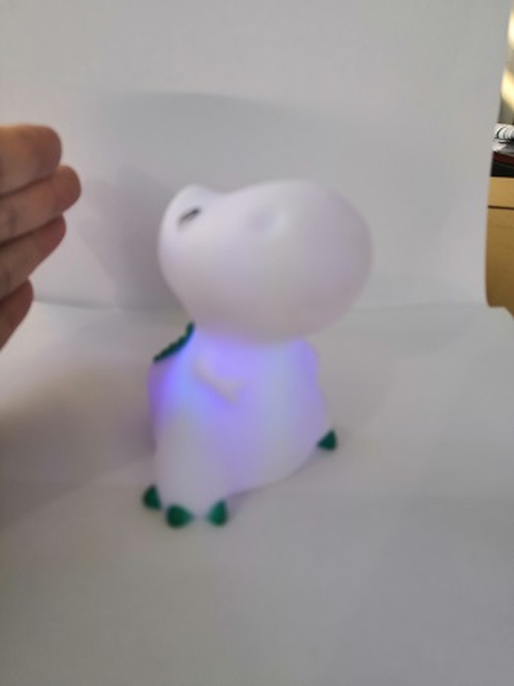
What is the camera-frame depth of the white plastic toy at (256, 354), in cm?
24.0
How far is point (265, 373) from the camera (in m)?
0.189
